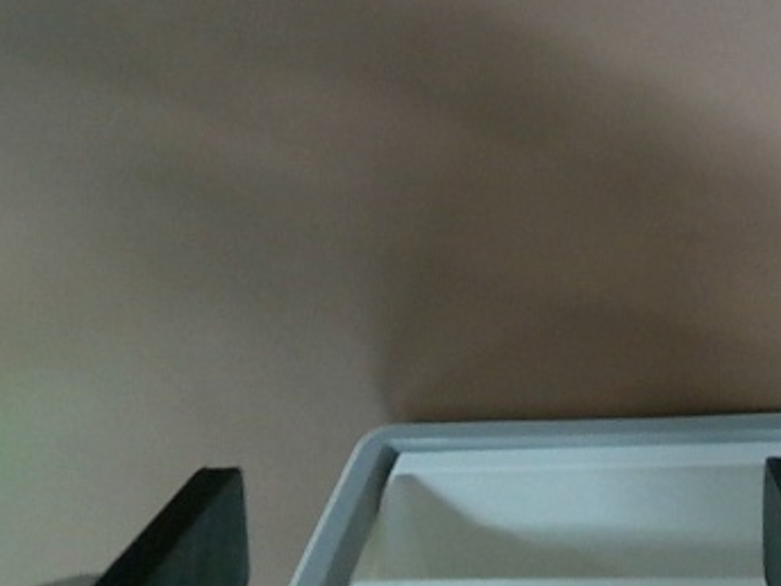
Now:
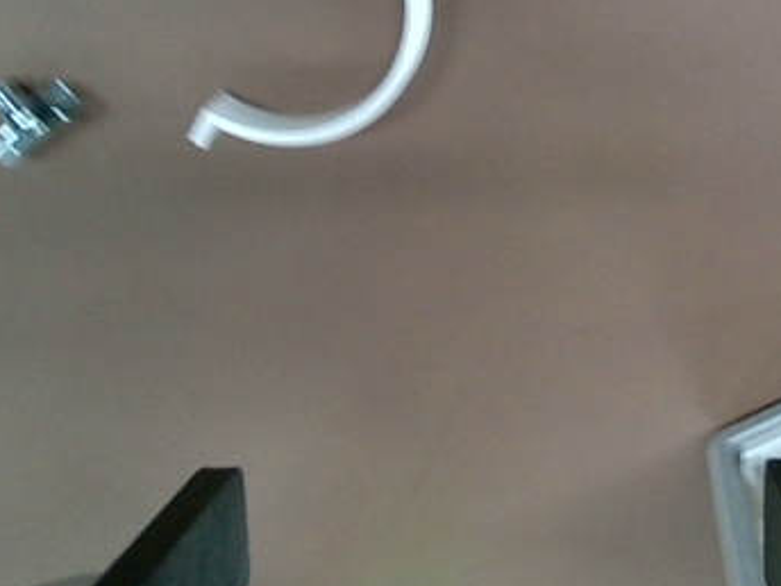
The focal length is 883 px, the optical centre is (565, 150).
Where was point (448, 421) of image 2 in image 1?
[34, 267]
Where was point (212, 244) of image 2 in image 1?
out of view
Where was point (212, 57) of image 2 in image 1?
out of view
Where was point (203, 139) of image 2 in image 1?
out of view
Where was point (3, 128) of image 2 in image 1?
out of view
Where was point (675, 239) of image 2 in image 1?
[412, 155]
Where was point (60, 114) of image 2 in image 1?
out of view
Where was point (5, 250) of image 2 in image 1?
out of view
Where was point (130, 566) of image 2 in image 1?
on the gripper
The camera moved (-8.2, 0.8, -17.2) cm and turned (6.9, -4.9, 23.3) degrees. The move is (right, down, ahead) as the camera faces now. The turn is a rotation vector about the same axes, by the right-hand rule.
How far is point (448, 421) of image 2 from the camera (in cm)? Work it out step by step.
In image 1: (34, 267)
Lens distortion: small
With the camera's turn undone = (34, 267) rotated by (-6.9, 4.9, -23.3) degrees = (221, 554)
Disparity in x = 221 - 448 = -227 px
Pixels from centre = 221 - 565 = -344 px
Depth = (focal length · move right - pixels from centre · move ahead) / disparity = (883 · (-8.2) - (-344) · (-17.2)) / (-227) = (-7240.6 - 5916.8) / (-227) = -13157.4 / (-227) = 58.0 cm
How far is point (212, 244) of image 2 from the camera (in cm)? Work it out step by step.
In image 1: out of view, so can't triangulate
Estimated depth ≈ 53.6 cm
